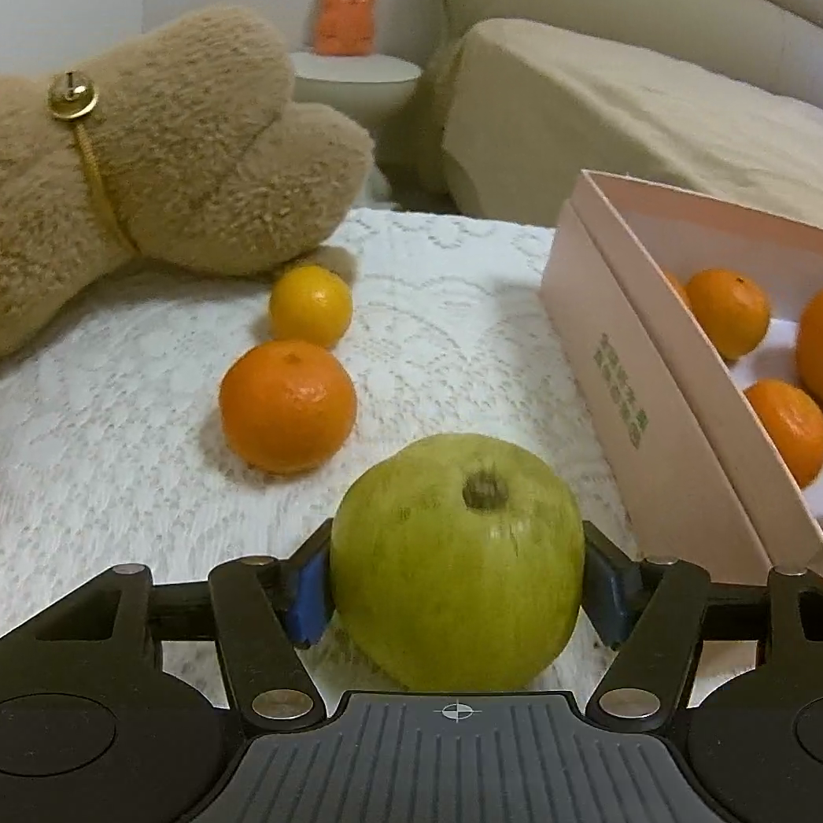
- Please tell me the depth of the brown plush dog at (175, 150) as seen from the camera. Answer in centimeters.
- 17.8 cm.
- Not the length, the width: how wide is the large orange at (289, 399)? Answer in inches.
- 1.6 in.
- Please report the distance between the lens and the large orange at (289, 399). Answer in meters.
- 0.164 m.
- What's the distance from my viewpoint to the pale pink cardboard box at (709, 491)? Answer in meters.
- 0.146 m.
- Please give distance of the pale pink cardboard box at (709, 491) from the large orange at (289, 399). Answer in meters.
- 0.119 m.
